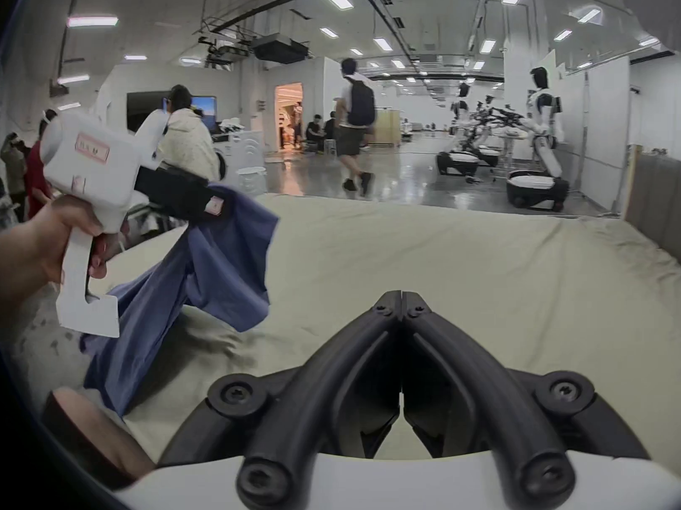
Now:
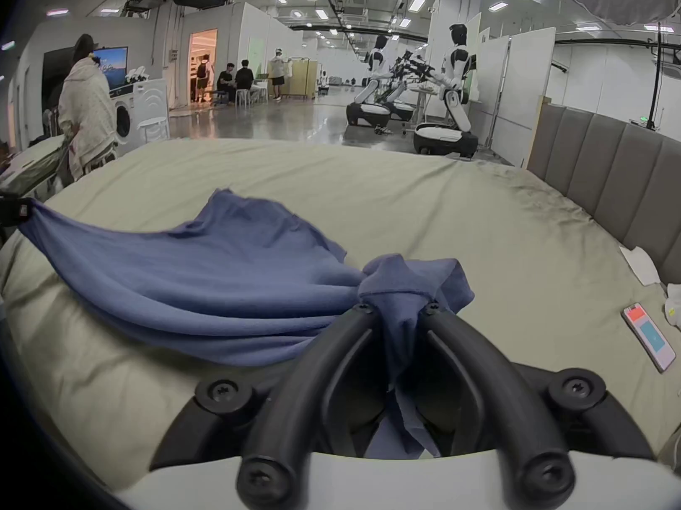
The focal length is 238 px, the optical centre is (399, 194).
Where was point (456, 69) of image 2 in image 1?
[543, 114]
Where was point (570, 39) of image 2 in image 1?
[637, 58]
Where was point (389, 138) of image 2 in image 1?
[480, 186]
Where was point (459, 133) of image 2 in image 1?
[551, 179]
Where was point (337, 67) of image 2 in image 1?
[417, 113]
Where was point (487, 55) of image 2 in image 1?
[567, 92]
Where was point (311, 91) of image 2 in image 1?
[396, 139]
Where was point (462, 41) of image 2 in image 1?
[545, 84]
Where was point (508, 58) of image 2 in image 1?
[588, 94]
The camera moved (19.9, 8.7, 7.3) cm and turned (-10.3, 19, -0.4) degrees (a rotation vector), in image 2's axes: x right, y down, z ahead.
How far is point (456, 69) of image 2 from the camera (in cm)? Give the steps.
Match in image 1: (543, 114)
Lens distortion: too large to triangulate
Estimated depth ≈ 219.4 cm
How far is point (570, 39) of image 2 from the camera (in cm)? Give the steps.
Match in image 1: (637, 58)
Lens distortion: too large to triangulate
Estimated depth ≈ 578.9 cm
